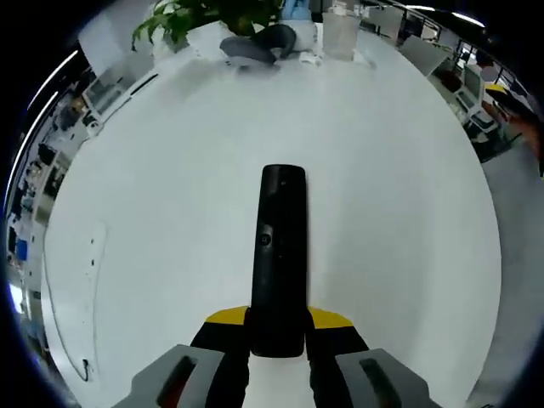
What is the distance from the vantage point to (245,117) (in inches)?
7.71

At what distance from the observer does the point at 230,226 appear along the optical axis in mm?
147

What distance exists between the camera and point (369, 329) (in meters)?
0.111

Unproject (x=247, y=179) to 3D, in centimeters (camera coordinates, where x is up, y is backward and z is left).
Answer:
(3.6, -16.2, 3.1)

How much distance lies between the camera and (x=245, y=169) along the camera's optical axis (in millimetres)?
166

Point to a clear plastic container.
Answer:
[340,34]

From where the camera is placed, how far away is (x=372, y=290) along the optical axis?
12.2cm

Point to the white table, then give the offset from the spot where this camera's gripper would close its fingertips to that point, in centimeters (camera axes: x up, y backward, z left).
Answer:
(153, 187), offset (8.7, -4.4, 14.7)

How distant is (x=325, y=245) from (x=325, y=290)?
0.035m

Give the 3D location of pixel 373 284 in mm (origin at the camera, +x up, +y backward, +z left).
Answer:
(-53, -124, -73)

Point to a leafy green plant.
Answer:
(200, 15)

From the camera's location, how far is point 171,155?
0.602ft

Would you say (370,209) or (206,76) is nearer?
(370,209)

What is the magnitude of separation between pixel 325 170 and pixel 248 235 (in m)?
0.092

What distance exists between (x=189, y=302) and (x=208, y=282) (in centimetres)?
2.7

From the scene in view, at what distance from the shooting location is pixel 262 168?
6.51 inches

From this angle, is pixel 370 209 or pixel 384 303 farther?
pixel 370 209

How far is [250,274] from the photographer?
13.2cm

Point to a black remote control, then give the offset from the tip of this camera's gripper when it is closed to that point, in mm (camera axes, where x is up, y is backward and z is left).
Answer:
(281,255), offset (26, 8, -3)

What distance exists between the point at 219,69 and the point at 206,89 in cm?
10.3

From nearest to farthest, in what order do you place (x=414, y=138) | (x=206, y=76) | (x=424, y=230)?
(x=424, y=230) → (x=414, y=138) → (x=206, y=76)
